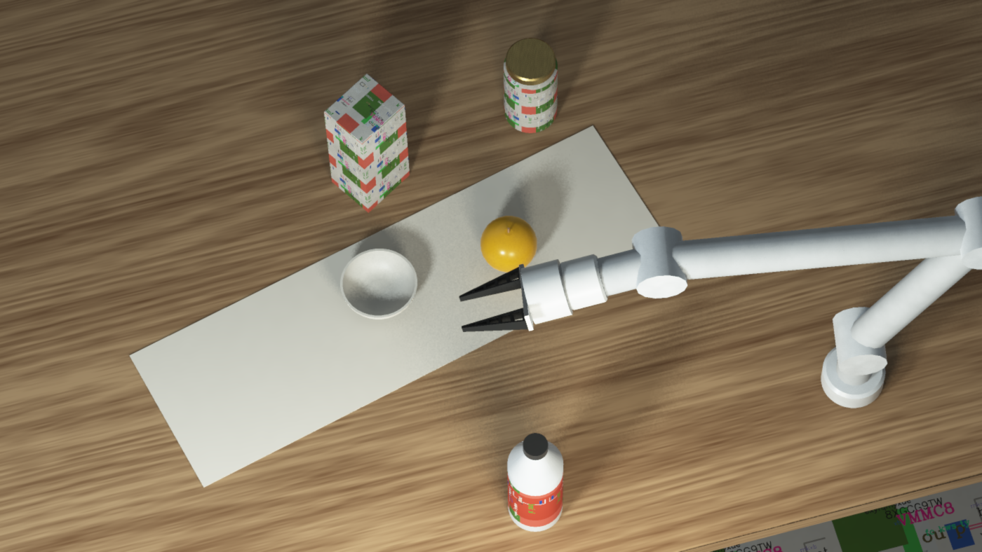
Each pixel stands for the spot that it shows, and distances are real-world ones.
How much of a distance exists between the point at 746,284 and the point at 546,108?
345 mm

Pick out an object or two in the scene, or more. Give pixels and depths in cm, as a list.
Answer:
- bowl [379, 284]: 434.3 cm
- jar [530, 85]: 433.5 cm

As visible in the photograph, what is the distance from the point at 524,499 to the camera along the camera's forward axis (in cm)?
411.2

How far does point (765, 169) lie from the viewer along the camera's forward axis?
4417mm

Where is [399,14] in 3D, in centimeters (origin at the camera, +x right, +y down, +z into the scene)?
(-12.2, -34.9, 452.7)

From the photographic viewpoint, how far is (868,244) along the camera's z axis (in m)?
3.94

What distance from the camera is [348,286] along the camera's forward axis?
14.205 feet

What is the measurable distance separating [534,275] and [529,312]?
4.3 cm

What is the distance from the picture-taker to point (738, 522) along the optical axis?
419.8 centimetres

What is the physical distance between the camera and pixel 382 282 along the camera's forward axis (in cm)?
434.4

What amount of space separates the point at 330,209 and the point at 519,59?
315 mm

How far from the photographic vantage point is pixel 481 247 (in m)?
4.33

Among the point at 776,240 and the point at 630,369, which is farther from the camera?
the point at 630,369

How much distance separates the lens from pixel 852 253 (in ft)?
12.93

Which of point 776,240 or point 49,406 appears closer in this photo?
point 776,240

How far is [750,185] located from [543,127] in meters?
0.28

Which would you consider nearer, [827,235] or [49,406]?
[827,235]

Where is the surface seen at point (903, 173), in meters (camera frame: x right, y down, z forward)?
(0.535, -0.133, 4.412)
